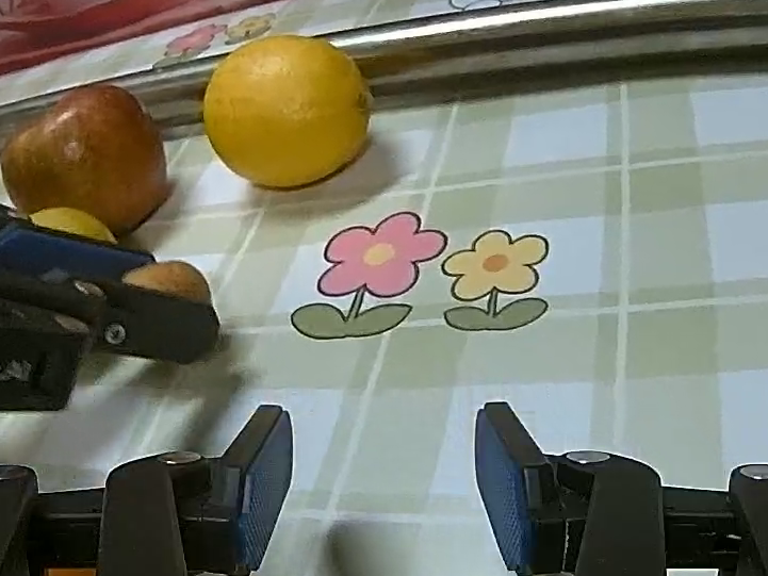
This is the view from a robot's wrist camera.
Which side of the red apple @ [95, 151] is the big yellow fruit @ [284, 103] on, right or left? right
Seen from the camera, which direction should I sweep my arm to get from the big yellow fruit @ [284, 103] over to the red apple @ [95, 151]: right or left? left
